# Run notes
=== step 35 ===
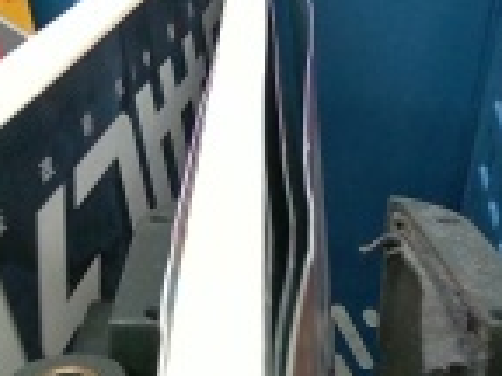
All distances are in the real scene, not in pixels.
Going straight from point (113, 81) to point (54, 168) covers 2.0 cm.
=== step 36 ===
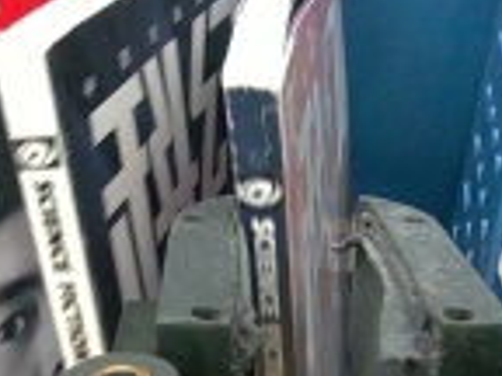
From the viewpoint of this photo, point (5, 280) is 22.8 cm away.
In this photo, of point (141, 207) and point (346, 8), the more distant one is point (346, 8).
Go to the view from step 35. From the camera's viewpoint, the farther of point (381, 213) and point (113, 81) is point (381, 213).
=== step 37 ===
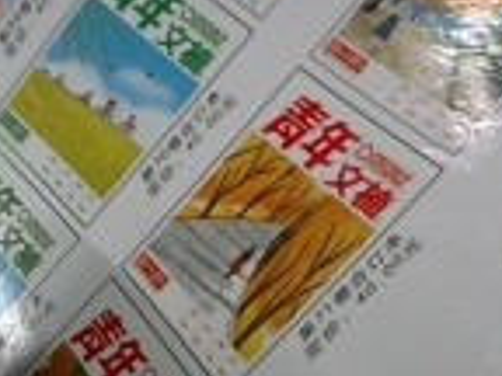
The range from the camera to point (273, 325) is 8.2 cm.
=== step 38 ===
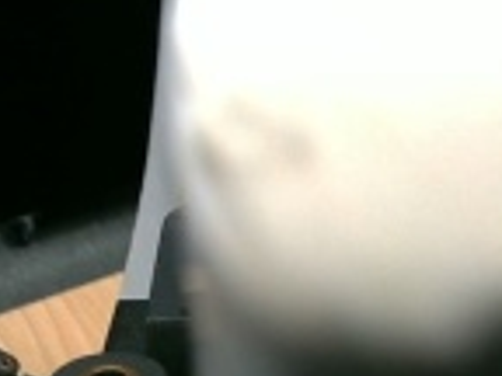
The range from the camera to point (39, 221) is 151.7 cm.
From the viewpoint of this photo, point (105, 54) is 140.0 cm away.
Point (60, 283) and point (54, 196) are 17.9 cm apart.
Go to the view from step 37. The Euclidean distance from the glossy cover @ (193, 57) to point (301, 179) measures 2.4 cm.
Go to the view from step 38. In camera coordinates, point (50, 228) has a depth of 161.6 cm.
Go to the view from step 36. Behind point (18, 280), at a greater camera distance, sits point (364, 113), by 5.2 cm.
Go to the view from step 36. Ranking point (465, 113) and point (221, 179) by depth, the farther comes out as point (465, 113).
